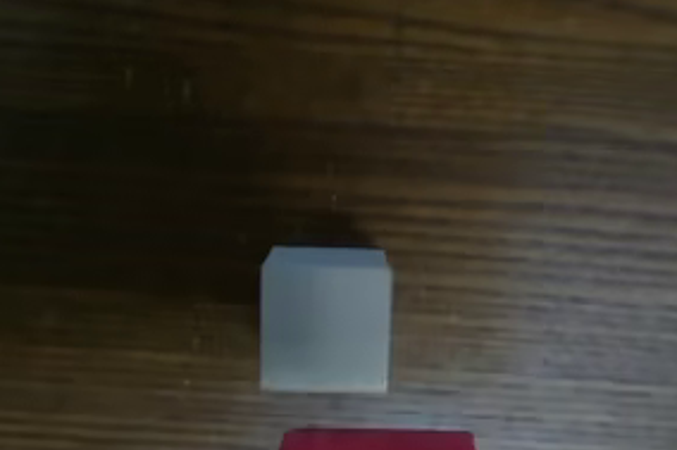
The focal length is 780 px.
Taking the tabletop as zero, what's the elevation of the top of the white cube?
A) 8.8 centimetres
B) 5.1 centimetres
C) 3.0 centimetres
C) 3.0 centimetres
